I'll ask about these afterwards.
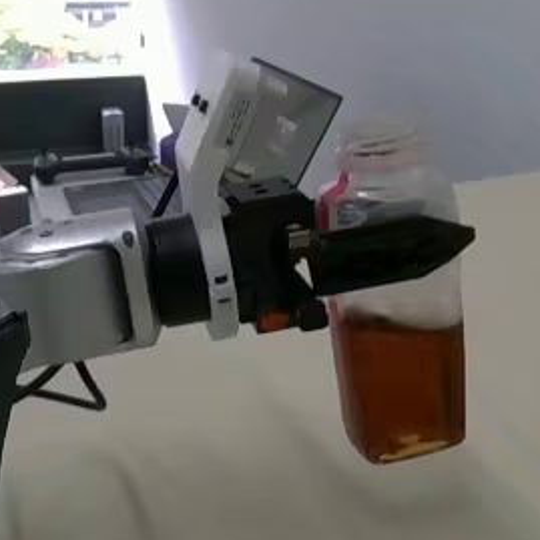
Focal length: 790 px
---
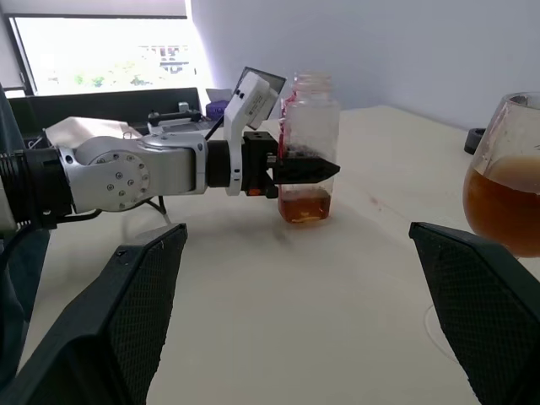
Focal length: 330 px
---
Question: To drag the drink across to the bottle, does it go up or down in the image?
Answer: up

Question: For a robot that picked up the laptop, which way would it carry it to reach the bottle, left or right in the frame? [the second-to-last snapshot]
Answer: right

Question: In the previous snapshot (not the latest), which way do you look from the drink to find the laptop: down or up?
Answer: up

